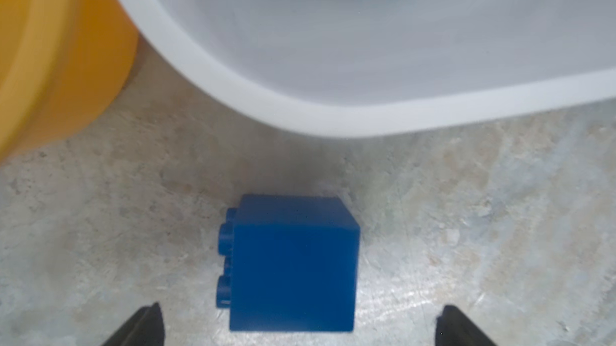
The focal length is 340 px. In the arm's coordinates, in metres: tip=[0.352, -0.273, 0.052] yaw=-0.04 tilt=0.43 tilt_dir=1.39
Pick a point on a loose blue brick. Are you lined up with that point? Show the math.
Loose blue brick: pixel (291, 265)
Spot straight below the gripper: (294, 310)
Gap right in the picture ~ -0.001 m
Gap up in the picture ~ 0.013 m
Picture right, in the arm's axes = (cos(yaw), sin(yaw)) = (cos(-0.04), sin(-0.04)) = (0.999, -0.040)
Picture up, in the arm's axes = (-sin(yaw), cos(yaw)) = (0.040, 0.999)
Move = gap right * picture right + gap up * picture up = -0.001 * (0.999, -0.040) + 0.013 * (0.040, 0.999) = (0.000, 0.013) m
New position = tip + move = (0.352, -0.273) + (0.000, 0.013) = (0.352, -0.260) m
Distance to move = sqrt(0.000**2 + 0.013**2) = 0.013 m
Lined up (within 0.02 m)? 0.013 < 0.02, so yes
